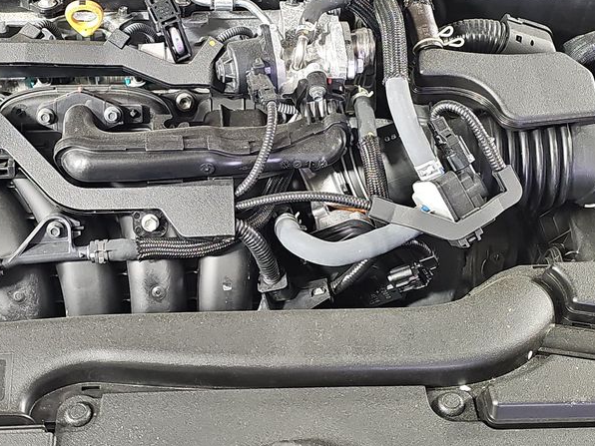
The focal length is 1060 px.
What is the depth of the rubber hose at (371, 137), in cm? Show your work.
Endpoints: (359, 91), (379, 196)
True size ≈ 9.3 cm
Size in the image = √((379 - 359)² + (196 - 91)²) = 107 px
Depth = focal length · true size / size in the image = 1060 · 9.3 / 107 = 92.1 cm
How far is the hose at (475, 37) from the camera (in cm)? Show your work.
Endpoints: (453, 34), (507, 34)
True size ≈ 4.7 cm
Size in the image = 507 - 453 = 54 px
Depth = focal length · true size / size in the image = 1060 · 4.7 / 54 = 92.3 cm
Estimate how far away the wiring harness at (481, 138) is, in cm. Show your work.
Endpoints: (445, 101), (496, 174)
True size ≈ 7.3 cm
Size in the image = √((496 - 445)² + (174 - 101)²) = 89 px
Depth = focal length · true size / size in the image = 1060 · 7.3 / 89 = 86.9 cm
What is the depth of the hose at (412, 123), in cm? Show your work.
Endpoints: (391, 77), (431, 179)
True size ≈ 9.0 cm
Size in the image = √((431 - 391)² + (179 - 77)²) = 110 px
Depth = focal length · true size / size in the image = 1060 · 9.0 / 110 = 86.7 cm
